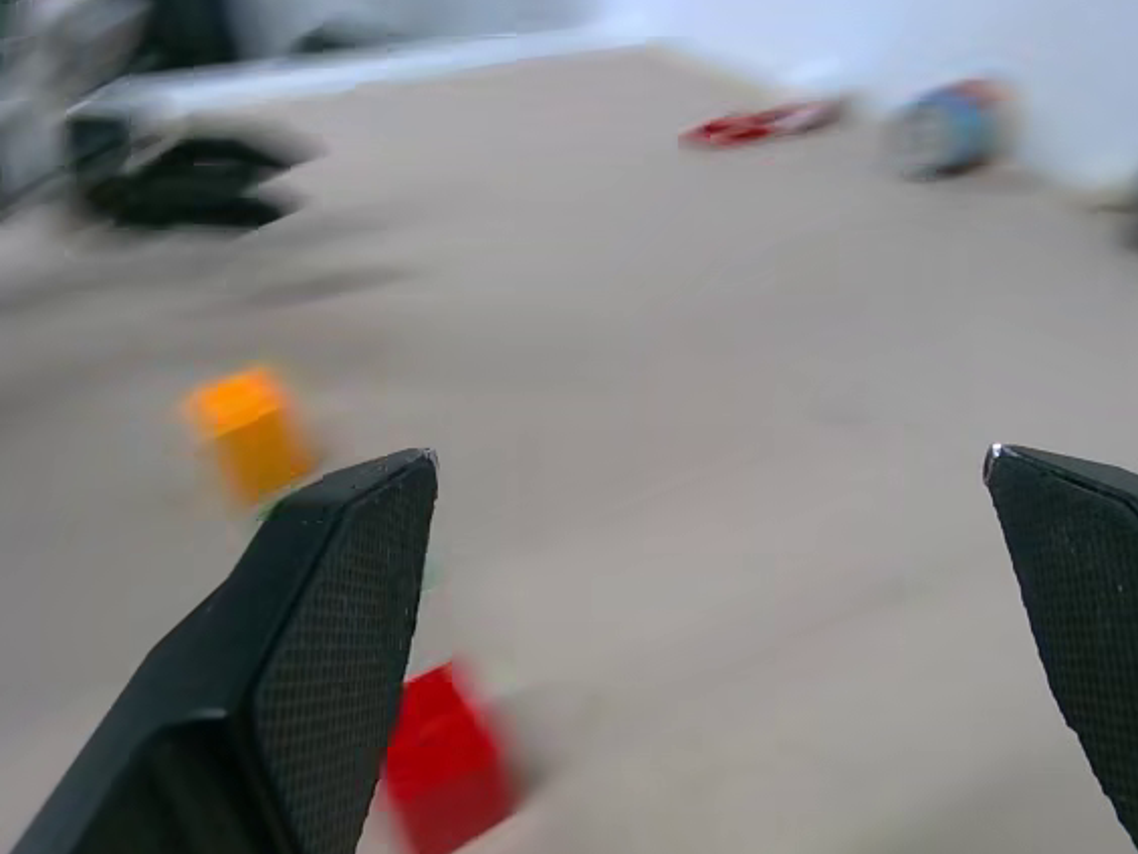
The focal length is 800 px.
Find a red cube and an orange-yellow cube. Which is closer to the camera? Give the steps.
Red cube: pixel (446, 776), depth: about 18.3 cm
Orange-yellow cube: pixel (245, 416), depth: about 29.8 cm
Depths: 18.3 < 29.8
Answer: red cube
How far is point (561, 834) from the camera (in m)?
0.209
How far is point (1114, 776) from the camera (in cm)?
7.6
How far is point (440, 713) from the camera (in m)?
0.196
